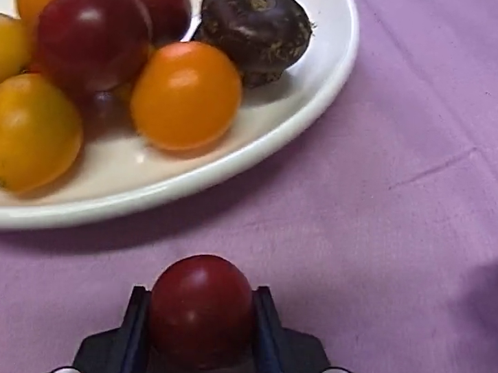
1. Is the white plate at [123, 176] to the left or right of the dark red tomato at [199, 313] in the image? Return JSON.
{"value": "left"}
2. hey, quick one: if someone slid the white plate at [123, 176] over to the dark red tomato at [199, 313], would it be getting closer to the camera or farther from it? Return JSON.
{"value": "closer"}
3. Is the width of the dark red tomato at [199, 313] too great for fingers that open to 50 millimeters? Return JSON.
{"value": false}
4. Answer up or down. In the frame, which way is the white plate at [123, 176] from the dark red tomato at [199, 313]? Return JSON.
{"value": "up"}
